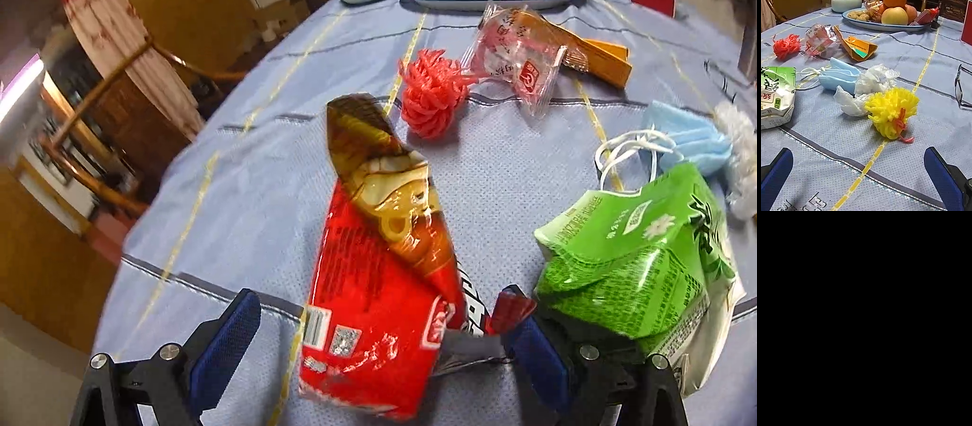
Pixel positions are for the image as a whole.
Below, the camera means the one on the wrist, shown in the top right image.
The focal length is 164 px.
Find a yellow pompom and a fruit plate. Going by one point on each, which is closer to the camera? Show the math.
Yellow pompom: at (891, 108), depth ≈ 14.7 cm
Fruit plate: at (885, 28), depth ≈ 40.7 cm
Comparison: 14.7 < 40.7
Closer: yellow pompom
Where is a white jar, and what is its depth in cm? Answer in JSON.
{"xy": [846, 1], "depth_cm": 57.1}
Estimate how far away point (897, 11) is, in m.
0.398
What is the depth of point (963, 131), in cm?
16.8
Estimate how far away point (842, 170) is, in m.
0.141
